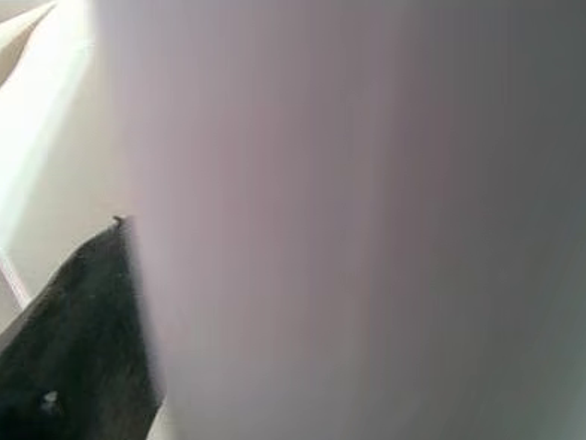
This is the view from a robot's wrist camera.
Can you tell if the spot at (547, 142) is closer to the camera than the spot at (117, 343)?
Yes.

Can you measure the spot at (84, 333) to the spot at (117, 343) (mm)?
4

How much is the distance from the spot at (355, 97) to the spot at (421, 190) (mm)?
9

